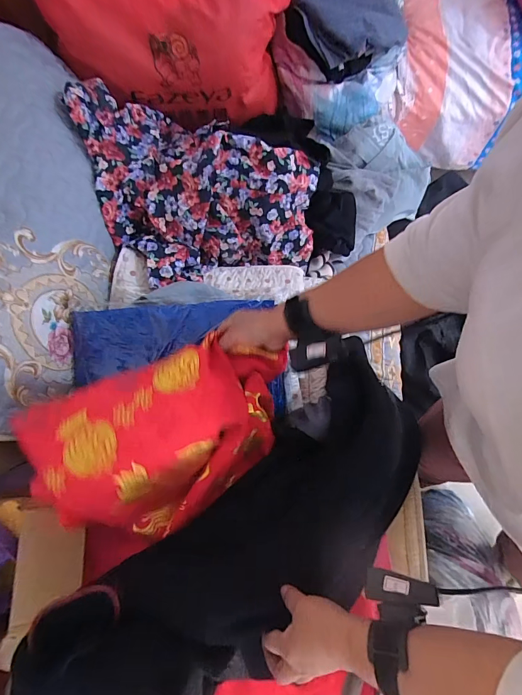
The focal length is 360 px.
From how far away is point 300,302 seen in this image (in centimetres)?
44.9

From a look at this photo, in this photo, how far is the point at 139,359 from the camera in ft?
1.877

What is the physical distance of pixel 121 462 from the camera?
0.448 metres

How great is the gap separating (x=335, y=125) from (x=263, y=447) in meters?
0.735

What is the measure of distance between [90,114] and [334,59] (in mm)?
523

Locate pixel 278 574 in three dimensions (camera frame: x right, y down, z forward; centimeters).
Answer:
(2.6, 33.1, 52.2)

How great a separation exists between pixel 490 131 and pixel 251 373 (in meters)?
1.197

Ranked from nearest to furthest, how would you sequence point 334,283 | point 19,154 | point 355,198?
point 334,283, point 19,154, point 355,198

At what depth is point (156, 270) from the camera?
2.068 feet

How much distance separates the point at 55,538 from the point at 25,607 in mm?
77

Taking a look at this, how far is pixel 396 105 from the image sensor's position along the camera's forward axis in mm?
1079

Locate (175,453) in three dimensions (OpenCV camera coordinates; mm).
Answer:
(-112, 138, 468)

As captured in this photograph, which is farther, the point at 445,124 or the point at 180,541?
the point at 445,124

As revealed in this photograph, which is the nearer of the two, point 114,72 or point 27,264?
point 27,264

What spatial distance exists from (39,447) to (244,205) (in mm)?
519

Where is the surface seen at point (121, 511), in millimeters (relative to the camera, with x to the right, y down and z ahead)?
(-184, 216, 470)

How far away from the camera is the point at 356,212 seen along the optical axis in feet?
2.755

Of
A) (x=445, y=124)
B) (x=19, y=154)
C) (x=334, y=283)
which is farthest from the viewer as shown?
(x=445, y=124)

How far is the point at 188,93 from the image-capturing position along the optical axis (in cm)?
72.2

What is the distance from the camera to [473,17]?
3.203 feet

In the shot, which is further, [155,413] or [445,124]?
[445,124]

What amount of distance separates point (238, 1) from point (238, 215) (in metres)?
0.385

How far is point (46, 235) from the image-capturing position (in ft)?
1.811
